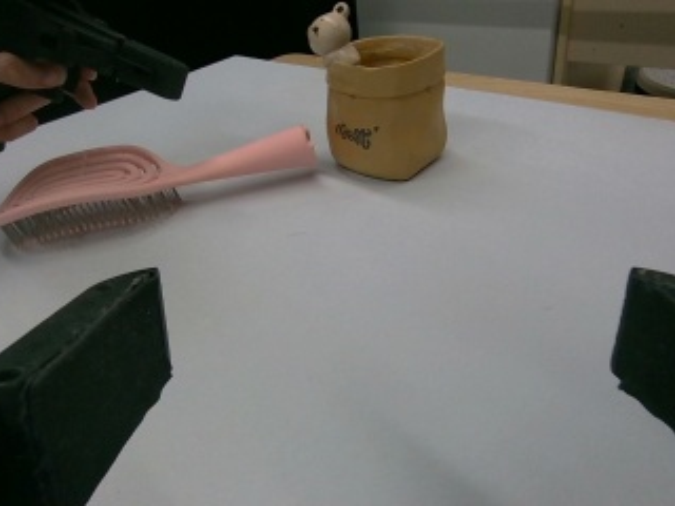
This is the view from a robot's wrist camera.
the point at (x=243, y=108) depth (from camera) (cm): 48.3
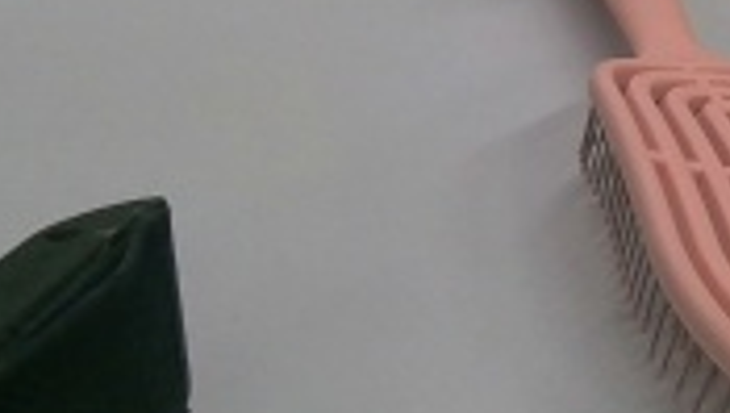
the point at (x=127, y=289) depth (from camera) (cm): 8.2
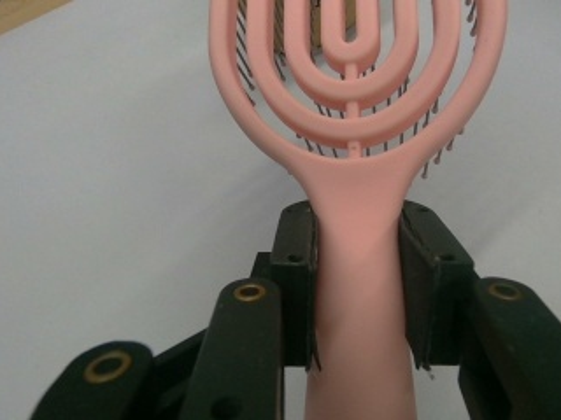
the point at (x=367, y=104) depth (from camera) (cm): 8.1
